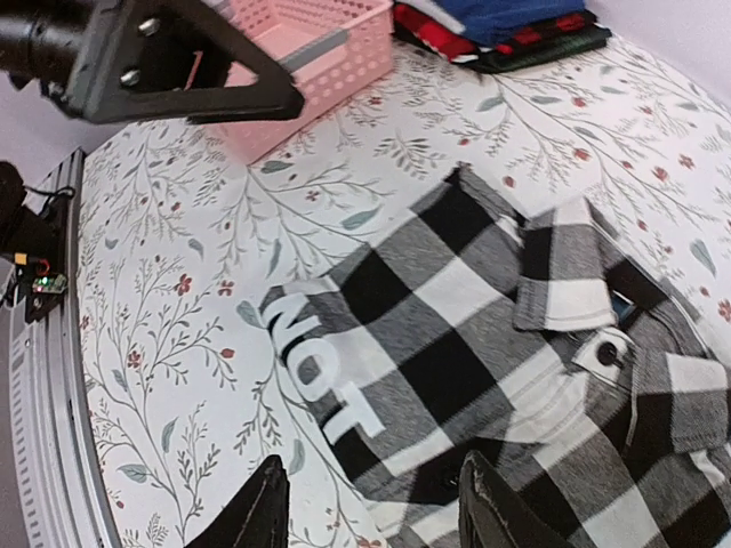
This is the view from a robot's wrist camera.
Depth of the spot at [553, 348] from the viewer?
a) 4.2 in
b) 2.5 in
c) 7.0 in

c) 7.0 in

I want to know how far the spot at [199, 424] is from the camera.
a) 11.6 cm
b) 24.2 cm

b) 24.2 cm

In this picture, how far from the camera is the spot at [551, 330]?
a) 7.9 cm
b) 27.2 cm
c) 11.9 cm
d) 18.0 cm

d) 18.0 cm

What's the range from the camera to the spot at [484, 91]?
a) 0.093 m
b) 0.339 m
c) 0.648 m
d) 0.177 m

b) 0.339 m

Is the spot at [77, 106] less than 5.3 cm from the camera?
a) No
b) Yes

a) No

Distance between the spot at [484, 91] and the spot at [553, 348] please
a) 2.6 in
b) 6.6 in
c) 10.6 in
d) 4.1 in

c) 10.6 in

